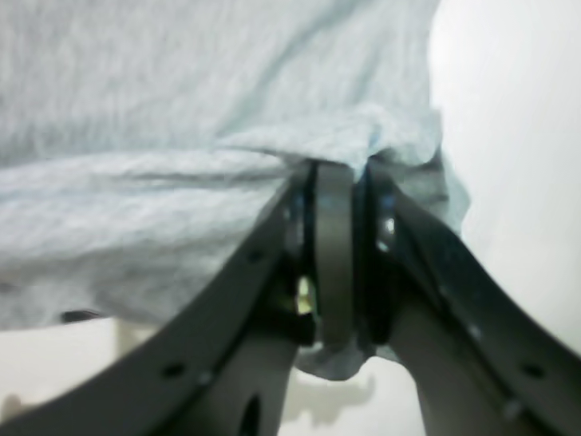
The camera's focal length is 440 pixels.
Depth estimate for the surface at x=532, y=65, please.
10.4 in

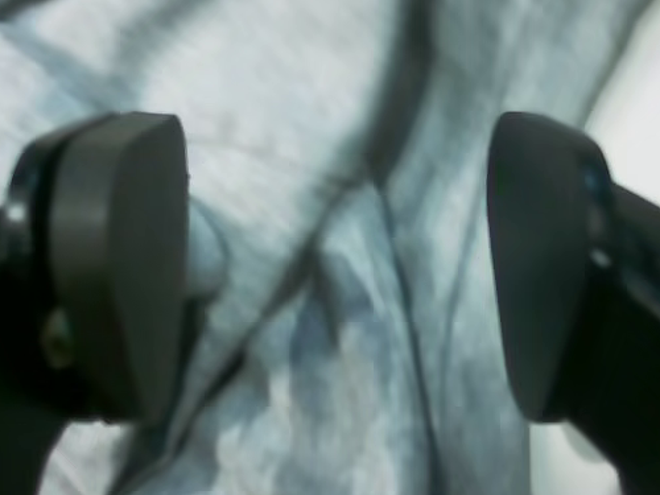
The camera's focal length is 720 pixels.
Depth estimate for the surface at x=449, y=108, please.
6.6 in

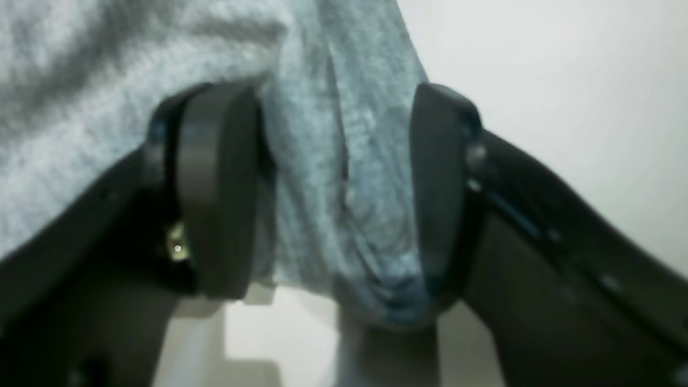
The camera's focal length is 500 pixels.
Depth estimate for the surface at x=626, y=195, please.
4.9 in

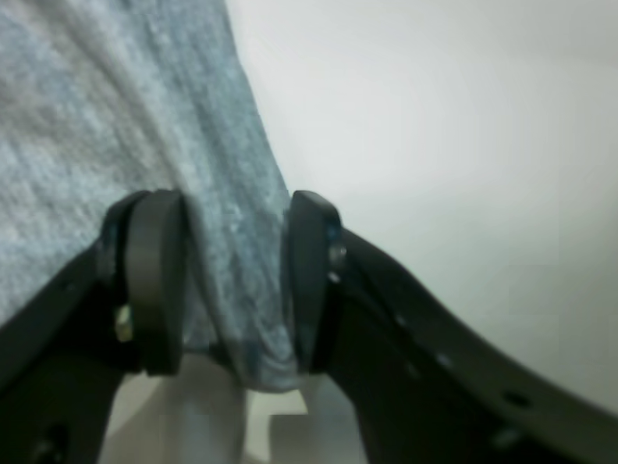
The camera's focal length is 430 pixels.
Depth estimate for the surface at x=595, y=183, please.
6.2 in

